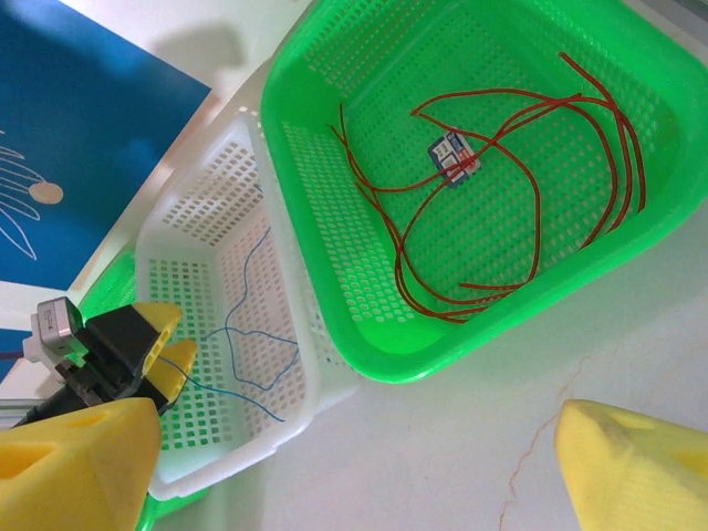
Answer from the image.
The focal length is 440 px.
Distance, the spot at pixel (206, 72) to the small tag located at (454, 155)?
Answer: around 28.3 cm
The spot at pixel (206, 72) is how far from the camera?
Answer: around 46.9 cm
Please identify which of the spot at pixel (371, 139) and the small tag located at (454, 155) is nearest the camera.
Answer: the small tag located at (454, 155)
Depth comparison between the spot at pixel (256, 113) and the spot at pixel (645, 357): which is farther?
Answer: the spot at pixel (256, 113)
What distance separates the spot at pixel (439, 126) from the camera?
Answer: around 41.7 cm
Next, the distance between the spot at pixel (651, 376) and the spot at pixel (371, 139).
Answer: around 33.5 cm
